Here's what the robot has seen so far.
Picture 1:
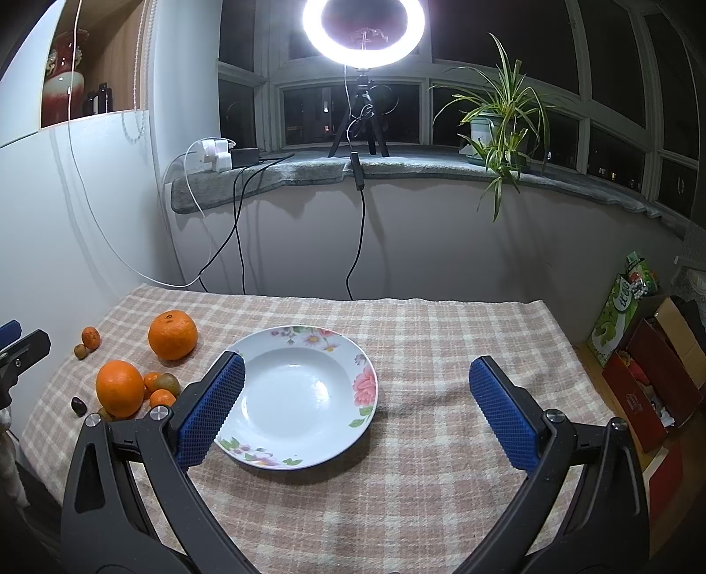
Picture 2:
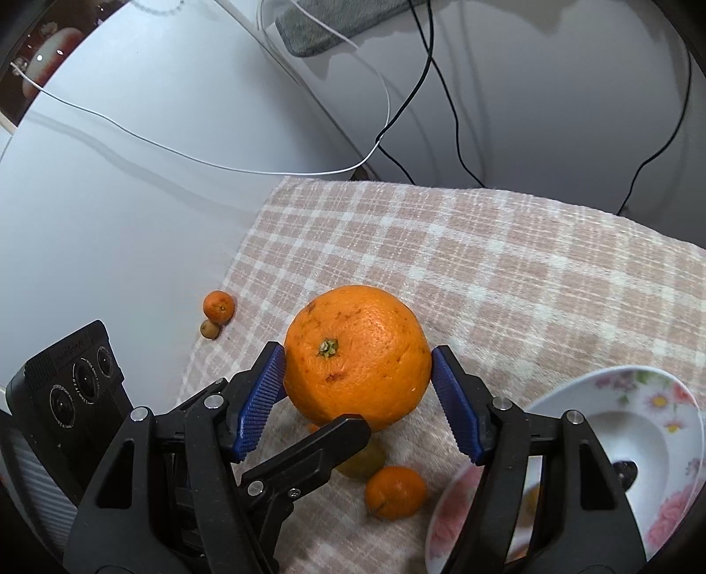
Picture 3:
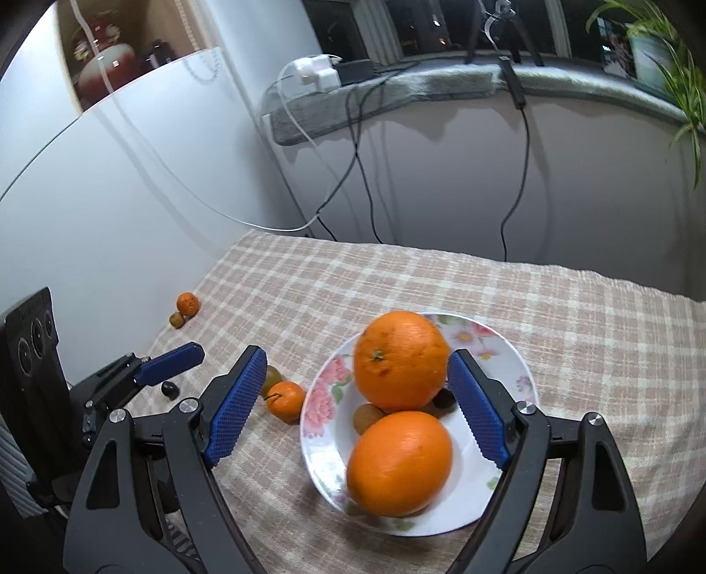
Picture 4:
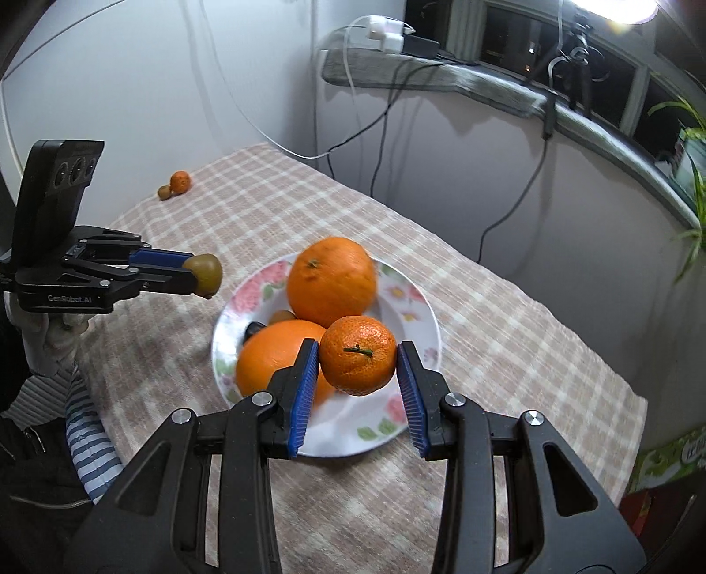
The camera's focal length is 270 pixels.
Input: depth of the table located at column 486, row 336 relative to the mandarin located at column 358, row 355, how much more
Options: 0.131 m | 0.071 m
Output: 0.131 m
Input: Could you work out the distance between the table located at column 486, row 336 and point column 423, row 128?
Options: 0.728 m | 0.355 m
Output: 0.355 m
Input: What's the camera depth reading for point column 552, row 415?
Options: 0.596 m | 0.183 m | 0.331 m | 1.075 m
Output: 0.183 m
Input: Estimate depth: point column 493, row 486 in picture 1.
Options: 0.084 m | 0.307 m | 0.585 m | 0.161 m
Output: 0.161 m
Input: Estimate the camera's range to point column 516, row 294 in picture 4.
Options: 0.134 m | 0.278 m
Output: 0.278 m
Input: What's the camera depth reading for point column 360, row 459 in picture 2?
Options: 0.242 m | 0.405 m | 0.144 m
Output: 0.144 m
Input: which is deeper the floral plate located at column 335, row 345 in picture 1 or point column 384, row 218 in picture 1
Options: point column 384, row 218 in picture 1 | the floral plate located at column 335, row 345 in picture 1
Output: point column 384, row 218 in picture 1
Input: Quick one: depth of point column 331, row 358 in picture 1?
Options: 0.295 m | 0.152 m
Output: 0.295 m
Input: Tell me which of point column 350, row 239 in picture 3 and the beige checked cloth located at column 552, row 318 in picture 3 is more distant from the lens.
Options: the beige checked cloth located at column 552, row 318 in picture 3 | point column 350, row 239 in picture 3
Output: point column 350, row 239 in picture 3
